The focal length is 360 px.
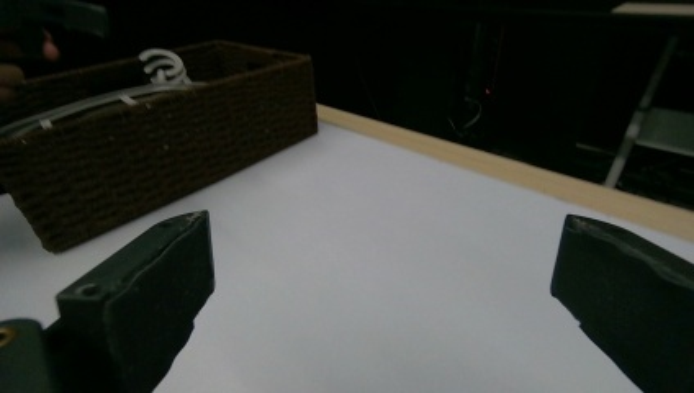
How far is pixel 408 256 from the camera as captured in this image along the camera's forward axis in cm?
33.7

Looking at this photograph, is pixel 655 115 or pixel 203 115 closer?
pixel 203 115

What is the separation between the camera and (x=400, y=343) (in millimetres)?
263

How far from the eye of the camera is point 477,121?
174.0cm

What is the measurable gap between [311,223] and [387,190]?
103mm

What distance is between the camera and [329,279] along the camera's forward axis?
32.0 cm

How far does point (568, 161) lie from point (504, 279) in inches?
58.06

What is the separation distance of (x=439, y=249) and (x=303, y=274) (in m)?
0.13

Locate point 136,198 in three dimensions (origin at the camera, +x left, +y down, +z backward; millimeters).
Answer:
(237, 3, -401)

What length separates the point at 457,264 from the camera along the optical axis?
32.5 centimetres

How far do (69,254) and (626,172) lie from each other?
2.07 metres

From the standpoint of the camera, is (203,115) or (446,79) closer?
(203,115)

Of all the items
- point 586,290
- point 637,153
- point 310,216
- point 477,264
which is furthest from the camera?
point 637,153

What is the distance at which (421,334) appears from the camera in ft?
0.88

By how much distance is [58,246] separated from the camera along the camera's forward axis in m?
0.36

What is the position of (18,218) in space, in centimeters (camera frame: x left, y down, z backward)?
(40.1, 2.7, -43.2)

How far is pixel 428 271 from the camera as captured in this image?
12.59 inches

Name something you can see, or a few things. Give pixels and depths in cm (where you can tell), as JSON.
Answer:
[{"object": "basket", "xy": [166, 133], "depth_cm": 40.0}, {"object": "hangers", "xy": [162, 67]}]
